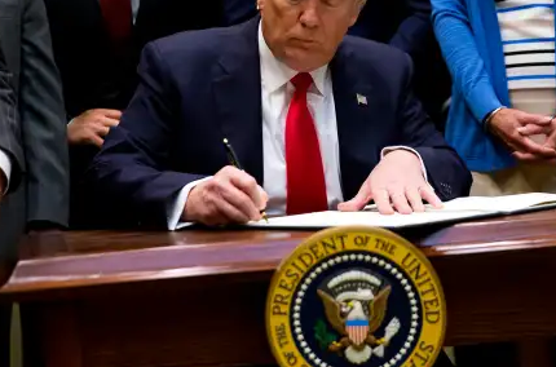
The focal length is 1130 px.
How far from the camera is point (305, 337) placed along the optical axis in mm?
1550

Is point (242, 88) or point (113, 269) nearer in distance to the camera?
point (113, 269)

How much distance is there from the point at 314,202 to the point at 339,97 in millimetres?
244

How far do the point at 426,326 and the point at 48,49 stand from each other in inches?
51.4

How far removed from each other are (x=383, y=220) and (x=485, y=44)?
116 centimetres

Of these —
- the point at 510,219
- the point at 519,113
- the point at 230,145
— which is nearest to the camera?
the point at 510,219

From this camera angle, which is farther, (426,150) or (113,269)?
(426,150)

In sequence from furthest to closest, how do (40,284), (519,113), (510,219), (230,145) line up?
(519,113) → (230,145) → (510,219) → (40,284)

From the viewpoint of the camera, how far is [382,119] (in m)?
2.36

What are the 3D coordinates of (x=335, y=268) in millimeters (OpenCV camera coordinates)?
(79, 116, 1550)

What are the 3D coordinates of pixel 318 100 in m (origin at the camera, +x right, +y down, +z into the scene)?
(0.08, -0.17, 2.33)

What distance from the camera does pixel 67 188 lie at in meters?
2.52

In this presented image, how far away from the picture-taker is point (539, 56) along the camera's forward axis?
2710 millimetres

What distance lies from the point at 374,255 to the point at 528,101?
1301 mm

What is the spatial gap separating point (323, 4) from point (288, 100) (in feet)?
0.70

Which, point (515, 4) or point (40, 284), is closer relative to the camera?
point (40, 284)

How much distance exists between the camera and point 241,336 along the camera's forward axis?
1596 millimetres

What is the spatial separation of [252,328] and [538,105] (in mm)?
1358

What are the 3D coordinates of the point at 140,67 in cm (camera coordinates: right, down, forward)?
(-29, -24, 236)

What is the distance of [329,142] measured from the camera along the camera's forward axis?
2287 mm

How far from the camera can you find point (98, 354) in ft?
5.10

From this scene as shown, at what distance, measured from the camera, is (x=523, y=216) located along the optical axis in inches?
71.1

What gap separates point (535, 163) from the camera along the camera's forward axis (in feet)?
8.84
